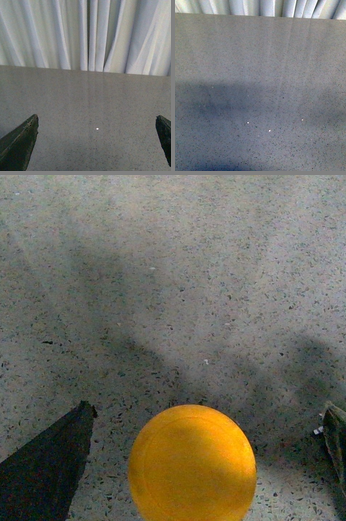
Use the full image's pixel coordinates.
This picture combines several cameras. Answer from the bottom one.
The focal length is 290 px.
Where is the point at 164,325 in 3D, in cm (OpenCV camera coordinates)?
(-0.6, -1.5, 19.6)

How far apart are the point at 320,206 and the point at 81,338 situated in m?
0.247

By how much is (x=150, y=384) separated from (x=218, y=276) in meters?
0.101

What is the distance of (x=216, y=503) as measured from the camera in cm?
7.4

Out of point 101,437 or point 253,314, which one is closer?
point 101,437

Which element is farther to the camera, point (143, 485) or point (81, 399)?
point (81, 399)

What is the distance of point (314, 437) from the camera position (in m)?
0.159

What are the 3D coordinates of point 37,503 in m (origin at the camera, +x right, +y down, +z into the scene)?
(-0.033, 0.038, 0.069)

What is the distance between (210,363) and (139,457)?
0.356 ft

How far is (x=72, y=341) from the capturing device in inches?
7.46

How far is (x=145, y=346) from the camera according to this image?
0.188m

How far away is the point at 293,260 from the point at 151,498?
215 mm

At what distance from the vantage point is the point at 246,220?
254 mm

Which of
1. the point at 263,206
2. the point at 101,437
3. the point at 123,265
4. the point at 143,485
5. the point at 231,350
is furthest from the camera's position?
the point at 263,206

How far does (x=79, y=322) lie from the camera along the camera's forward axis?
0.197m

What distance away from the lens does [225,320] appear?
19.8cm

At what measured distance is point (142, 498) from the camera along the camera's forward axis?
0.076m
